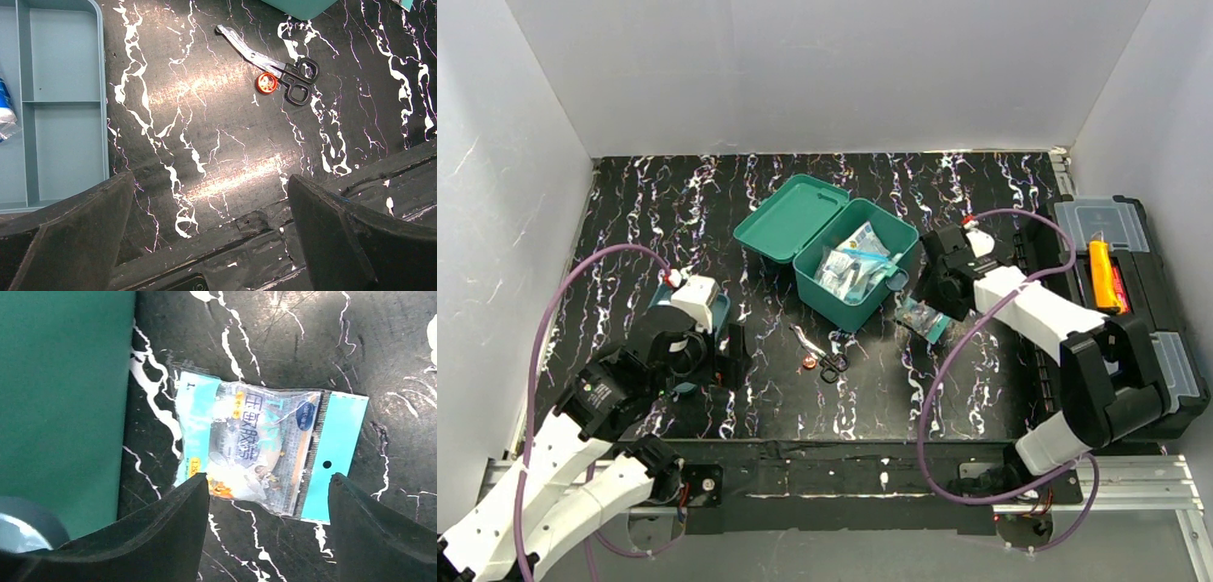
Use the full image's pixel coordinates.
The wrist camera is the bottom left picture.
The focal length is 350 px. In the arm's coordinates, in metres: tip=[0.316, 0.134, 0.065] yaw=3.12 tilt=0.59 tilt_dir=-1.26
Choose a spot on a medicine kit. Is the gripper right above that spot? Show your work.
Medicine kit: pixel (26, 360)
Spot straight below the gripper: (283, 447)
Offset right in the picture ≈ -0.078 m
Offset up in the picture ≈ 0.052 m
Picture right, in the arm's axes = (cos(yaw), sin(yaw)) = (cos(3.12), sin(3.12)) = (-1.000, 0.022)
Picture up, in the arm's axes = (-sin(yaw), cos(yaw)) = (-0.022, -1.000)
Move = offset right * picture right + offset up * picture up = -0.078 * (-1.000, 0.022) + 0.052 * (-0.022, -1.000) = (0.077, -0.054) m
New position = tip + move = (0.316, 0.134) + (0.077, -0.054) = (0.393, 0.080) m
Length of the move = sqrt(0.077^2 + (-0.054)^2) = 0.094 m
Lined up (within 0.02 m)? 0.094 >= 0.02, so no
